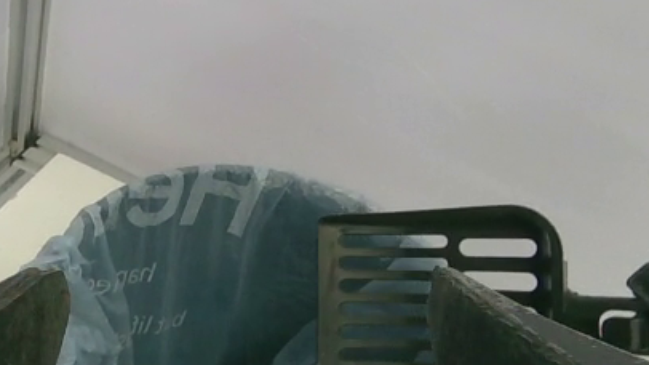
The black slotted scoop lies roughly 16 cm from the fingertips.
